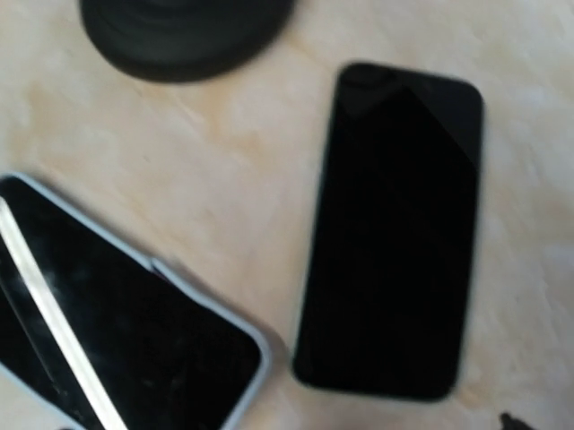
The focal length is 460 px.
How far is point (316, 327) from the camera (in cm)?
18.1
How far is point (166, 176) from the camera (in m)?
0.20
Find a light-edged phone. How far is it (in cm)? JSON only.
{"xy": [117, 332], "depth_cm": 17.5}
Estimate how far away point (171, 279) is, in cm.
18.0
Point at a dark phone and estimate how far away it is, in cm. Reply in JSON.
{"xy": [390, 233], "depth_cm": 18.8}
